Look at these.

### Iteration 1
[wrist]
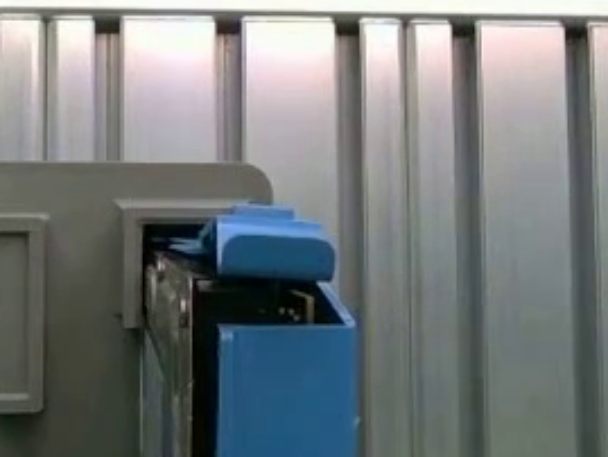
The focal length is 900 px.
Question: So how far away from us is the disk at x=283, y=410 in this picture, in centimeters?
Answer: The camera is 13.1 cm from the disk at x=283, y=410.

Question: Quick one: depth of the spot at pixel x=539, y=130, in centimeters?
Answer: It's 30.7 cm away.

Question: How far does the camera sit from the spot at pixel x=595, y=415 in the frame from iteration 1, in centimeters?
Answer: Its depth is about 31.2 cm.

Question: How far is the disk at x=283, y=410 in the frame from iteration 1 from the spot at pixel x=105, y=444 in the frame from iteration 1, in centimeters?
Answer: About 15.5 cm, straight-line.


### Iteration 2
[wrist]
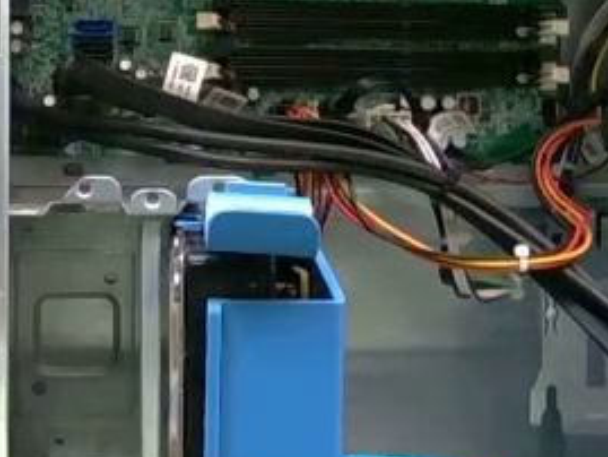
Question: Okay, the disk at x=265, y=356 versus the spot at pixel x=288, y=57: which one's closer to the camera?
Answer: The disk at x=265, y=356.

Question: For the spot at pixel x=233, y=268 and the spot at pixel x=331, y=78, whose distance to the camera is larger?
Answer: That's the spot at pixel x=331, y=78.

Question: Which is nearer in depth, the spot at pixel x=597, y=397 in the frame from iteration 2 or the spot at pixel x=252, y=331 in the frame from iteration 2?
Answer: That would be the spot at pixel x=252, y=331 in the frame from iteration 2.


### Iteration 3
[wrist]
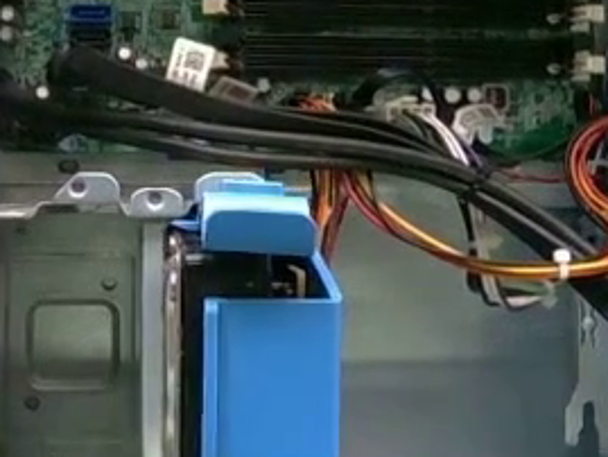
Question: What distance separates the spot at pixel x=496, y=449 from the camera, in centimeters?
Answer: Approximately 39.7 cm.

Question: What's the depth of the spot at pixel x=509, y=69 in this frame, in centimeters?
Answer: 36.8 cm, roughly.


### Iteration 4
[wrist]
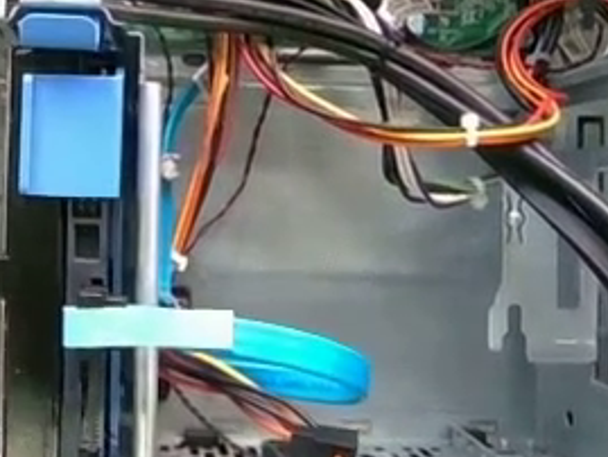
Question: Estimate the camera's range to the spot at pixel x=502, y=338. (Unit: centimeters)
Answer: Roughly 31.2 cm from the viewpoint.

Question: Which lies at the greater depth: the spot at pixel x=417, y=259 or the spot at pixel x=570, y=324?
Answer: Farther: the spot at pixel x=417, y=259

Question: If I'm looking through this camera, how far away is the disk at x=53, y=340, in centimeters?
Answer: Looks like 19.0 cm.


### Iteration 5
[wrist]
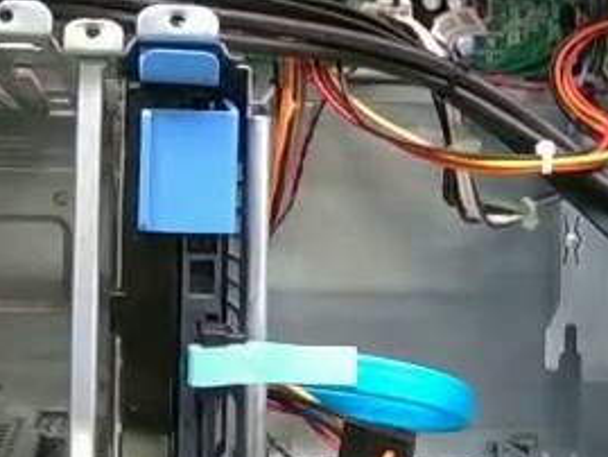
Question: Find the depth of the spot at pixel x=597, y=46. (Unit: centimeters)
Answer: Approximately 34.5 cm.

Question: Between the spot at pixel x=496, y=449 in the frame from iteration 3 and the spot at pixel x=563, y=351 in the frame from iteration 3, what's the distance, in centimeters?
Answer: Roughly 5.1 cm.

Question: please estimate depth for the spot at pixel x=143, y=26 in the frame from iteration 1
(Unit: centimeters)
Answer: Its depth is about 27.9 cm.

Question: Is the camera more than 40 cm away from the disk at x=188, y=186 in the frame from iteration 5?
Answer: No

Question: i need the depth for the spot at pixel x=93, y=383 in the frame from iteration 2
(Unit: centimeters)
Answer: Looks like 38.8 cm.

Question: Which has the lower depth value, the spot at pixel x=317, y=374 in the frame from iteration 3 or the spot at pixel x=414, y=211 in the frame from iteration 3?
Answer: The spot at pixel x=317, y=374 in the frame from iteration 3, it seems.

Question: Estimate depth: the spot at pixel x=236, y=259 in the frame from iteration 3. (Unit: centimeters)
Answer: Looks like 13.6 cm.

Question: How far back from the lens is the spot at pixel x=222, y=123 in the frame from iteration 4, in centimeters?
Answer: Roughly 27.9 cm from the viewpoint.

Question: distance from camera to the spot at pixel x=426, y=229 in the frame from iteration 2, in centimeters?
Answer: 41.4 cm, roughly.

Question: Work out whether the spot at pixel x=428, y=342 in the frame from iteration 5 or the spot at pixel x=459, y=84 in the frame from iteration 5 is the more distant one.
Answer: It's the spot at pixel x=428, y=342 in the frame from iteration 5.

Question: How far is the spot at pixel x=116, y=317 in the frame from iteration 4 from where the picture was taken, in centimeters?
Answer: The spot at pixel x=116, y=317 in the frame from iteration 4 sits about 18.1 cm away.

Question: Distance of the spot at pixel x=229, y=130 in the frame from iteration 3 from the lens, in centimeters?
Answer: Looks like 28.1 cm.

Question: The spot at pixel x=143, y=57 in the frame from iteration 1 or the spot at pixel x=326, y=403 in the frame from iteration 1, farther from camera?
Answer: The spot at pixel x=143, y=57 in the frame from iteration 1 is the farther one.

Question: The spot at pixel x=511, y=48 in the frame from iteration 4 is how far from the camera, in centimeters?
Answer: Depth: 31.6 cm.

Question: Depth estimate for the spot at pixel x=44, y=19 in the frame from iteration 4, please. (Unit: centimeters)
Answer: The depth is 17.8 cm.

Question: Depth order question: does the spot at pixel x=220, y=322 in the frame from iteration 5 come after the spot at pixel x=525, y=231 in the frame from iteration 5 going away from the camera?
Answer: No

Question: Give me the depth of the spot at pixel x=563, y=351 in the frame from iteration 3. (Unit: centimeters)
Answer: Roughly 40.2 cm.

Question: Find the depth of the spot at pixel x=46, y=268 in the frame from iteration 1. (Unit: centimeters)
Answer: Approximately 26.0 cm.

